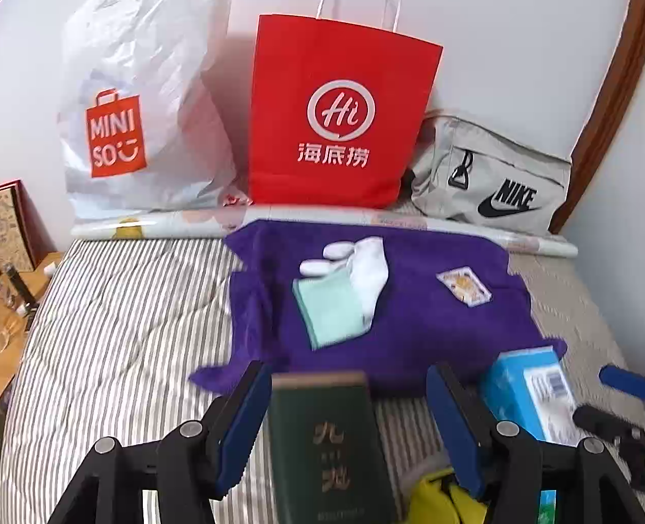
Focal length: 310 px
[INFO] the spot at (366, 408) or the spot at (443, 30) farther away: the spot at (443, 30)
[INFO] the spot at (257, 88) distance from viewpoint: 337 mm
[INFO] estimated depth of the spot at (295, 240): 381 mm
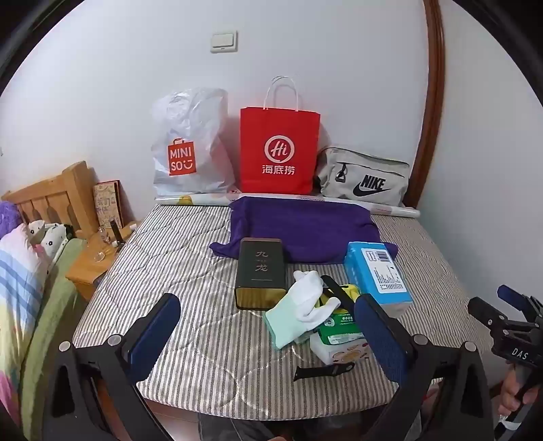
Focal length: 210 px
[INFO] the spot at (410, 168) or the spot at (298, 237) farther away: the spot at (410, 168)
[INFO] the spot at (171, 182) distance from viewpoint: 559 mm
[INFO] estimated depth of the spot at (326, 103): 589 mm
